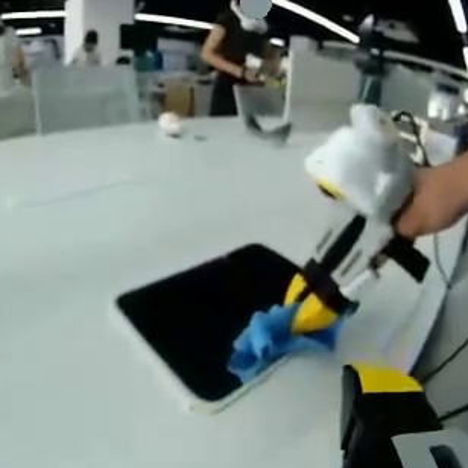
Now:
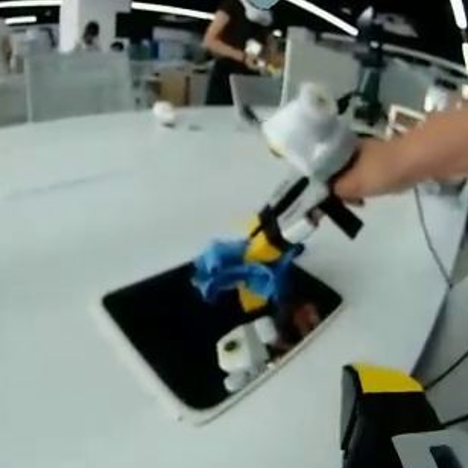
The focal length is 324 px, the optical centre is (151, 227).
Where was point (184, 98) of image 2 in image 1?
[189, 108]
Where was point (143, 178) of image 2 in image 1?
[152, 187]
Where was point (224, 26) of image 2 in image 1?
[220, 39]
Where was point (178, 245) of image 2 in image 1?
[191, 249]
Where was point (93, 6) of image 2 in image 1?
[97, 18]
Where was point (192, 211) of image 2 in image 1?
[199, 218]
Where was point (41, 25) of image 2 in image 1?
[46, 36]
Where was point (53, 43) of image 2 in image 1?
[58, 54]
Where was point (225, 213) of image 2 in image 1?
[237, 222]
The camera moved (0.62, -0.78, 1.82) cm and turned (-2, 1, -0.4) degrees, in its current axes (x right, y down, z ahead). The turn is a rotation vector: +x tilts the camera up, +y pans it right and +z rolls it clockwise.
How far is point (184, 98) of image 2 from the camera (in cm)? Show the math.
Same point in image 1: (189, 108)
Lens distortion: too large to triangulate
Depth ≈ 420.1 cm
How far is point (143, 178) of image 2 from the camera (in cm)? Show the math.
Same point in image 1: (152, 187)
Lens distortion: small
Corrected for the turn = (152, 187) rotated by (2, -1, 0.4) degrees = (147, 175)
Parallax in x = 147 - 143 = 4 px, too small to triangulate
Depth ≈ 61.3 cm
